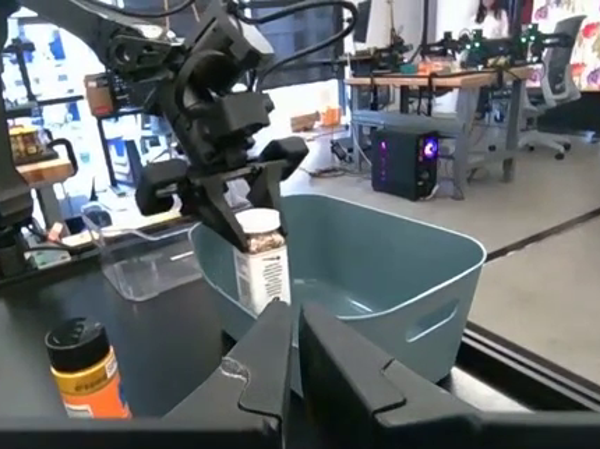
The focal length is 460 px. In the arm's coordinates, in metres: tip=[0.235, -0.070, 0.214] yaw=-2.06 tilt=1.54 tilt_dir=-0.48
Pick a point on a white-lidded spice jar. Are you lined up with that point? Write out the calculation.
White-lidded spice jar: pixel (261, 265)
Where the gripper would land if lowered vertically: below the picture
Error right in the picture ≈ -0.022 m
Error up in the picture ≈ 0.305 m
Picture right, in the arm's axes = (cos(yaw), sin(yaw)) = (cos(-2.06), sin(-2.06)) = (-0.470, -0.883)
Picture up, in the arm's axes = (-sin(yaw), cos(yaw)) = (0.883, -0.470)
Move = error right × picture right + error up × picture up = -0.022 × (-0.470, -0.883) + 0.305 × (0.883, -0.470) = (0.280, -0.124) m
Target = tip + move = (0.235, -0.070) + (0.280, -0.124) = (0.515, -0.194) m
Length of the move = √(0.280² + (-0.124)²) = 0.306 m
Lined up (within 0.02 m)? 0.306 ≥ 0.02, so no
